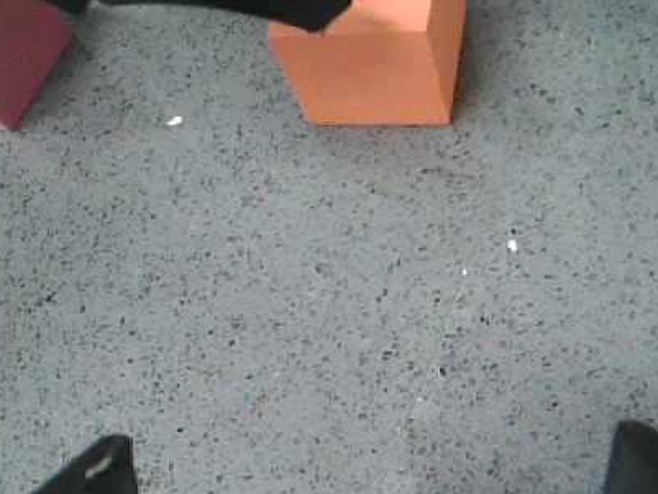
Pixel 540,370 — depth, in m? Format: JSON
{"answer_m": 0.283}
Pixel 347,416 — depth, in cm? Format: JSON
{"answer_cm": 29.5}
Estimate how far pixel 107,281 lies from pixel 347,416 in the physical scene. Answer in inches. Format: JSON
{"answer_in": 4.8}
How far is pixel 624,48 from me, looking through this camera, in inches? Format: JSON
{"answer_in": 12.9}
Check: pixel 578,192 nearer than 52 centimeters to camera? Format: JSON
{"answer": true}
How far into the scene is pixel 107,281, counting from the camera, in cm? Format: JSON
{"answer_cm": 34.8}
